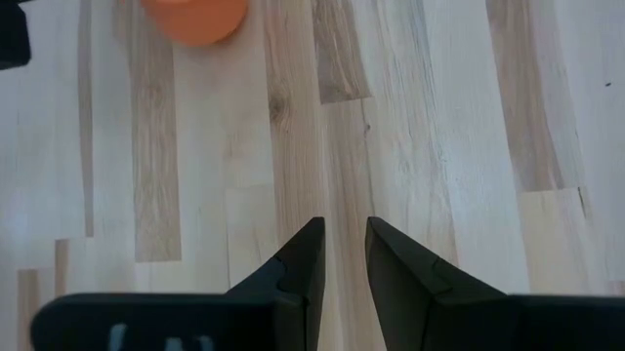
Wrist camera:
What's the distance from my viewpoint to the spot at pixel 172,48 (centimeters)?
About 28.8 centimeters.

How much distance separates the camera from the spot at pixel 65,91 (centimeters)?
About 30.7 centimeters.

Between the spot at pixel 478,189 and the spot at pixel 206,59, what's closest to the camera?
The spot at pixel 478,189.

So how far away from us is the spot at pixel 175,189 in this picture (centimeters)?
About 27.4 centimeters.

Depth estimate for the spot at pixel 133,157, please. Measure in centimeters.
About 28.6 centimeters.

